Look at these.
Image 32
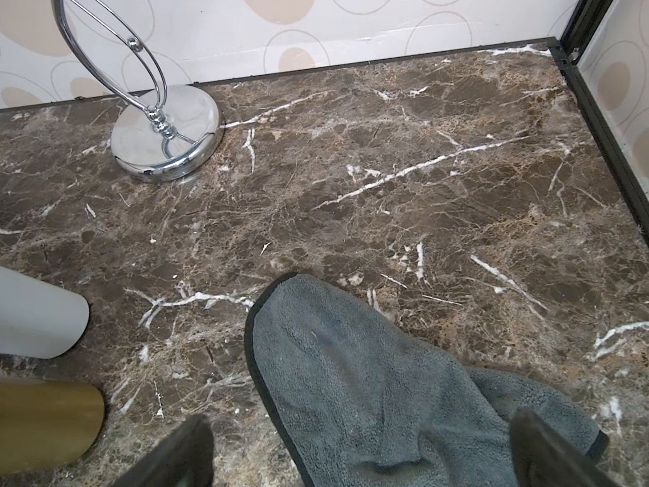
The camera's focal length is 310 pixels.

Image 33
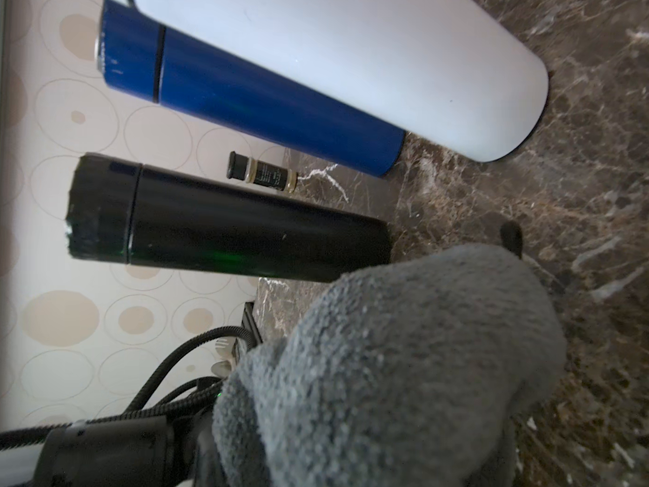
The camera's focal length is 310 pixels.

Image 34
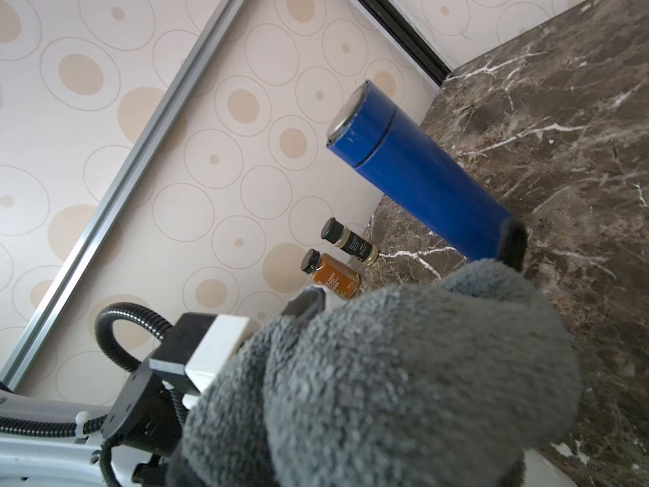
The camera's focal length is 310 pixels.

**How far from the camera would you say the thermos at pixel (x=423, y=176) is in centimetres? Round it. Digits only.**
27

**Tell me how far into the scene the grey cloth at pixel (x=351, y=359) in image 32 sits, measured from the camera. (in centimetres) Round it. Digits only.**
28

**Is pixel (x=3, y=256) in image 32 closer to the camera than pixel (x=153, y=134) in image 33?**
Yes

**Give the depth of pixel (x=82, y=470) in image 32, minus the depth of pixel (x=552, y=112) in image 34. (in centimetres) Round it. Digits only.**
-6

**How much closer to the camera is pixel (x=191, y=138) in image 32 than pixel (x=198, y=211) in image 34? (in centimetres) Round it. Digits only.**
22

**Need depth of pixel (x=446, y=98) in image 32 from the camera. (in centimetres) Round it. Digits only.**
41

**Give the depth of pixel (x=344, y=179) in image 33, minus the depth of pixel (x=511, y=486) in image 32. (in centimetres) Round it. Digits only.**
16

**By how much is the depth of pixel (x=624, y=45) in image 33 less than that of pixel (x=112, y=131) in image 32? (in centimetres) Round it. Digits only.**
35

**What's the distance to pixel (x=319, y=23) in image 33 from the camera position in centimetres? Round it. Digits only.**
12

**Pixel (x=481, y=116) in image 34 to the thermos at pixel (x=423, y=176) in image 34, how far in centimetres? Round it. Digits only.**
31

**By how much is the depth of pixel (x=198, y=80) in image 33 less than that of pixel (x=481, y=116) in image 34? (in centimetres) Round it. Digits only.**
27

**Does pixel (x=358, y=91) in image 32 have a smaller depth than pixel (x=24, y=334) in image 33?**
Yes

